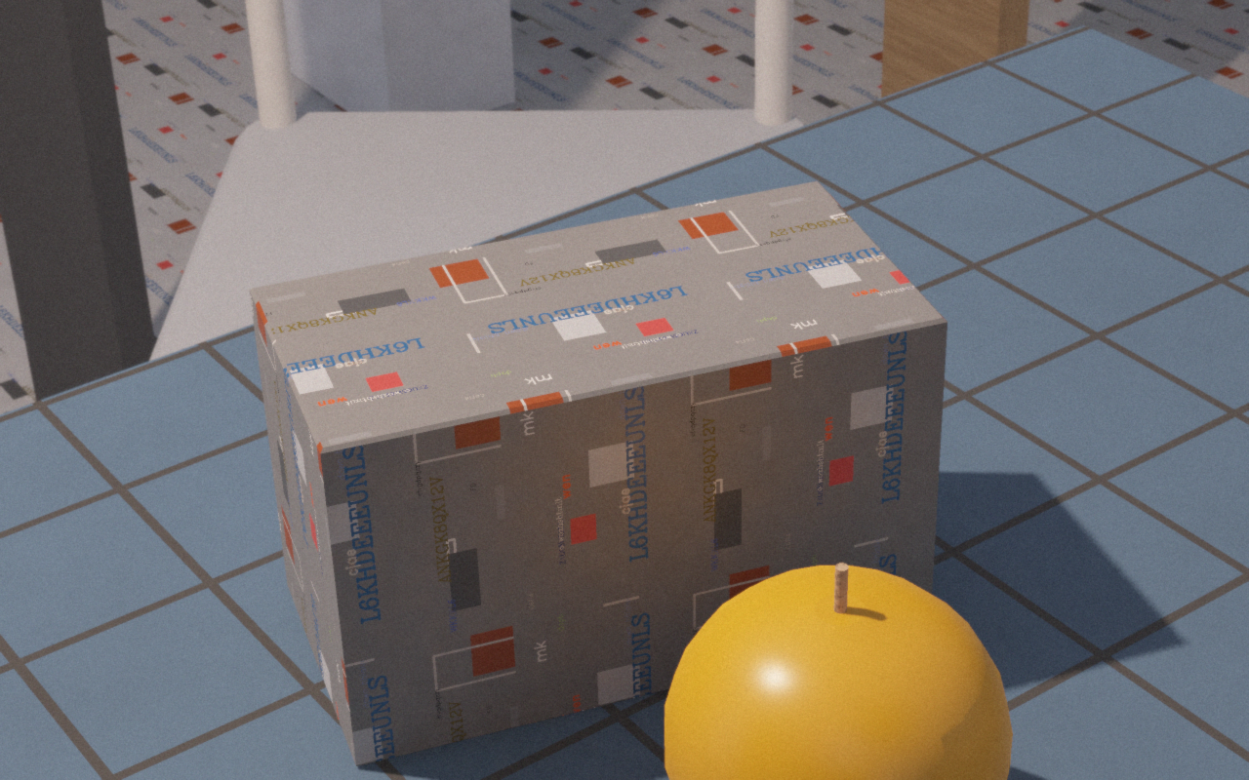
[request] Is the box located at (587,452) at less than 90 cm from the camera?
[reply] yep
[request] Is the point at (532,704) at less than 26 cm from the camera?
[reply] nope
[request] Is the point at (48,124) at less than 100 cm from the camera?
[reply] nope
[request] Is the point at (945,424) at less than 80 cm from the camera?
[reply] yep
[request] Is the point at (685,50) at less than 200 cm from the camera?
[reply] nope
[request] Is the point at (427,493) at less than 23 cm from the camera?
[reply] nope
